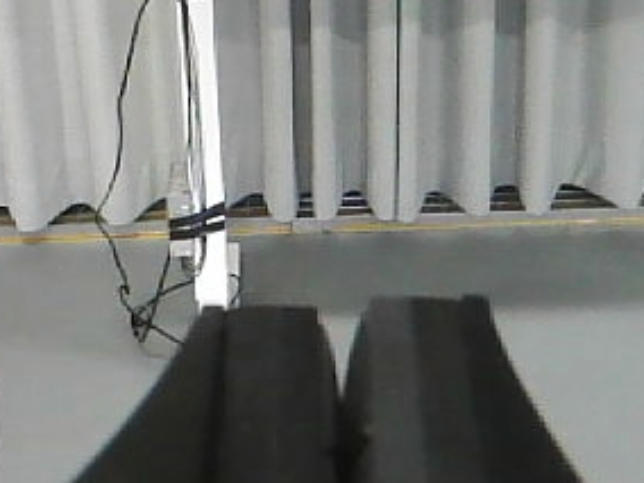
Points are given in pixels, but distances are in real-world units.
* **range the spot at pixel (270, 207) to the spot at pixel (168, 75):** 11.9 in
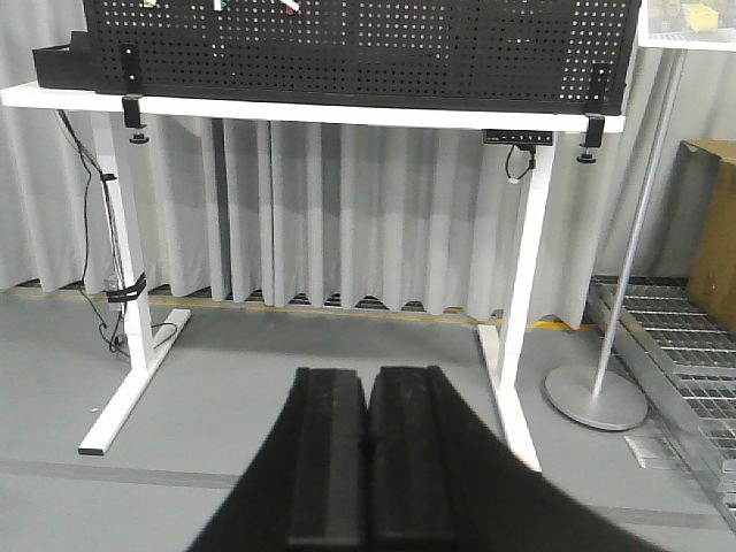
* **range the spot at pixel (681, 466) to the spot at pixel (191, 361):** 54.1 in
